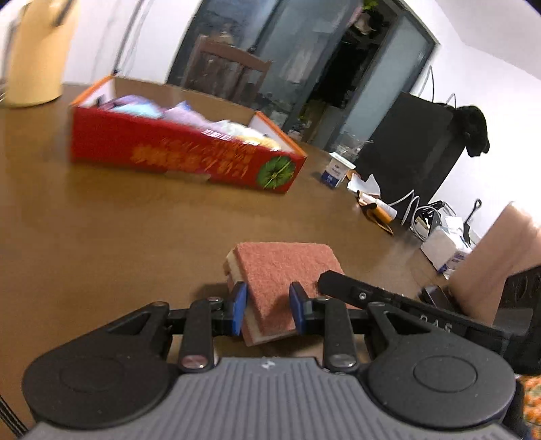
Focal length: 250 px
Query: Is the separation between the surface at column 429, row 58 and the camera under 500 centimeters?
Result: Yes
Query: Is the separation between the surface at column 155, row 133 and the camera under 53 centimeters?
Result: Yes
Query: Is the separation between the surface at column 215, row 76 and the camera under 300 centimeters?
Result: Yes
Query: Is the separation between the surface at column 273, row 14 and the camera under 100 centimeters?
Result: No
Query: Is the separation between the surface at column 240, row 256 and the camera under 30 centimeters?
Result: Yes
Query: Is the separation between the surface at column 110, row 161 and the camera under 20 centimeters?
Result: No
